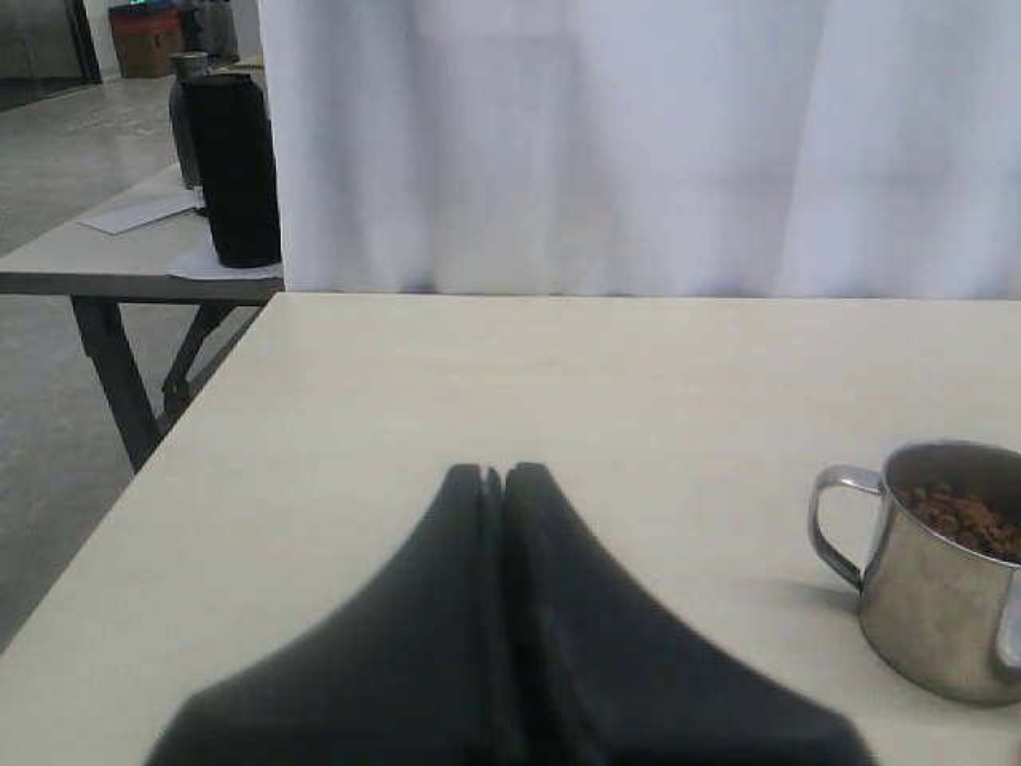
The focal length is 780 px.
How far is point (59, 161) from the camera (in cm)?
268.0
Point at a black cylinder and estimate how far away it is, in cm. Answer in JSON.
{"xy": [228, 123], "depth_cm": 65.8}
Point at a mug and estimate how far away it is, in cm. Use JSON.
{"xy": [937, 602], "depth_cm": 31.5}
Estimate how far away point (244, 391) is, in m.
0.55
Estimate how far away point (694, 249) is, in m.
0.65
